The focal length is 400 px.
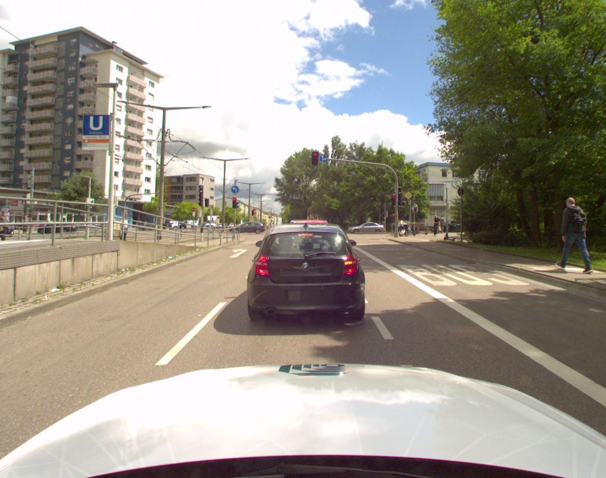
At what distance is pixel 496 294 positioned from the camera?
7.77m

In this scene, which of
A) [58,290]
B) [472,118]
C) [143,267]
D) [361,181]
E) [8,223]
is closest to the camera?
[8,223]

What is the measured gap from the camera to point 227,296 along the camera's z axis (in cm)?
778

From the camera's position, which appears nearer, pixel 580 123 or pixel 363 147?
pixel 580 123

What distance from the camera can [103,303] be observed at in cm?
730

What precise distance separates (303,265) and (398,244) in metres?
17.8

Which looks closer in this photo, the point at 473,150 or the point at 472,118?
the point at 473,150

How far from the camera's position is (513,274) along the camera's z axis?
10.6 m

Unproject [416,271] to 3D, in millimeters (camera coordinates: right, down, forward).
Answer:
(3114, 862, 11019)

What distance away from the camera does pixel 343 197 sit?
6585 cm

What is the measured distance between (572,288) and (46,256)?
10.4 meters

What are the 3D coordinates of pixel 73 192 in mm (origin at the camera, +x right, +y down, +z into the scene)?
(-34537, -7030, 60329)

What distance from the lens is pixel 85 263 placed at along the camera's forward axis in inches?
348

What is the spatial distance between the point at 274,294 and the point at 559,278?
6.92 m

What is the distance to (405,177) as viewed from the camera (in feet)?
185

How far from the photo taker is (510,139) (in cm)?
1470

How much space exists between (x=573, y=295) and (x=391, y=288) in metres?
3.37

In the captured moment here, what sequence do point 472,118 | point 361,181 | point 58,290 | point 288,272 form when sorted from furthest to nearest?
point 361,181
point 472,118
point 58,290
point 288,272

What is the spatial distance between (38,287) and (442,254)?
13.7 meters

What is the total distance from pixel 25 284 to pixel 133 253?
14.3 feet

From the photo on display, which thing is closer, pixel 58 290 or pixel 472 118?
pixel 58 290

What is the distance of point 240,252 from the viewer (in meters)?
18.2

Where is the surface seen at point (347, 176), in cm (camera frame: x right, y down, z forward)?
(678, -930, 5940)
